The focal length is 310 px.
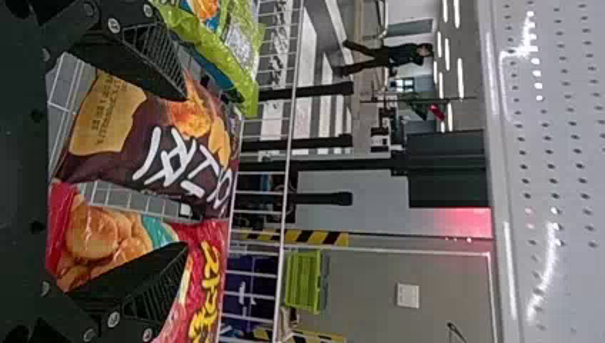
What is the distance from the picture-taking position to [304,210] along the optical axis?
2.215 metres

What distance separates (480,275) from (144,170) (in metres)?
1.958

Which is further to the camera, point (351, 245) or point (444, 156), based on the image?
point (351, 245)

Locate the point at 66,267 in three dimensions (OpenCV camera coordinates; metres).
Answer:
(-0.150, 0.061, 0.191)

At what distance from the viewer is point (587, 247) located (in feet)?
0.988

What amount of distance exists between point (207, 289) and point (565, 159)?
15.56 inches

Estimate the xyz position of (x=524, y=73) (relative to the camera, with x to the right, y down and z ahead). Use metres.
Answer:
(0.255, -0.113, 0.360)

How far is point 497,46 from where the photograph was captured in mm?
377

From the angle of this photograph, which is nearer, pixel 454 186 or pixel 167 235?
pixel 167 235

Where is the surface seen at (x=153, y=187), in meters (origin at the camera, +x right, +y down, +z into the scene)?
(-0.129, 0.015, 0.259)

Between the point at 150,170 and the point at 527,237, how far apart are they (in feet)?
1.197

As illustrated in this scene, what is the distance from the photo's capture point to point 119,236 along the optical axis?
216 mm

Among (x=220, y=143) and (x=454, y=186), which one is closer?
(x=220, y=143)

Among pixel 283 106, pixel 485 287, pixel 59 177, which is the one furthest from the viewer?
pixel 283 106

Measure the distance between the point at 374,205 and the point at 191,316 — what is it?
1.859 meters

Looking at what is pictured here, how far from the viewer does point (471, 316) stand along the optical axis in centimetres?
170.8

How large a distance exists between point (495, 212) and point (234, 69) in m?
0.331

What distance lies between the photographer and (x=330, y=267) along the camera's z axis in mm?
2036

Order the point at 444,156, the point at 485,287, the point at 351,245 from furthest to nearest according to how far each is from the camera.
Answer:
the point at 351,245, the point at 485,287, the point at 444,156

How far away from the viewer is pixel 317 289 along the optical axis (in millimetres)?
1712

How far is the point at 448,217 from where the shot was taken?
190.7 centimetres

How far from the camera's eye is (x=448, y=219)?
1.906 meters

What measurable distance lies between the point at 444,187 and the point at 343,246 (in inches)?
28.69
